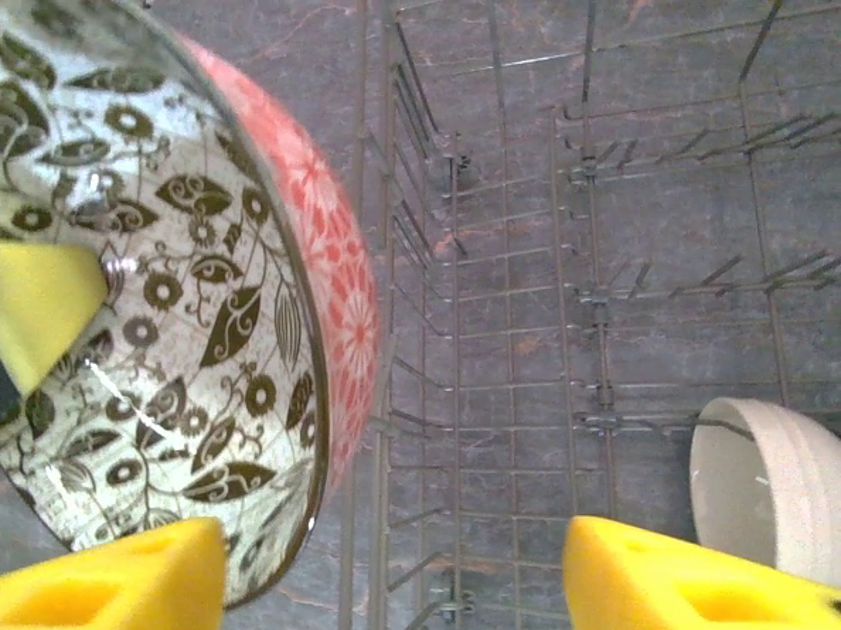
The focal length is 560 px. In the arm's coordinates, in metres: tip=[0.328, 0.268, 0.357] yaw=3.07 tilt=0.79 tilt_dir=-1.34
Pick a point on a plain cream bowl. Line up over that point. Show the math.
Plain cream bowl: at (776, 442)
Where the gripper would land: (530, 511)
Error right in the image ~ 0.127 m
Error up in the image ~ 0.032 m
Image right, in the arm's axes = (cos(yaw), sin(yaw)) = (cos(3.07), sin(3.07)) = (-0.997, 0.072)
Image up, in the arm's axes = (-sin(yaw), cos(yaw)) = (-0.072, -0.997)
Move = error right * image right + error up * image up = 0.127 * (-0.997, 0.072) + 0.032 * (-0.072, -0.997) = (-0.129, -0.023) m
Goal = tip + move = (0.328, 0.268) + (-0.129, -0.023) = (0.199, 0.245) m
Distance to move = sqrt((-0.129)**2 + (-0.023)**2) = 0.131 m
Lined up already (within 0.02 m)? 0.131 >= 0.02, so no
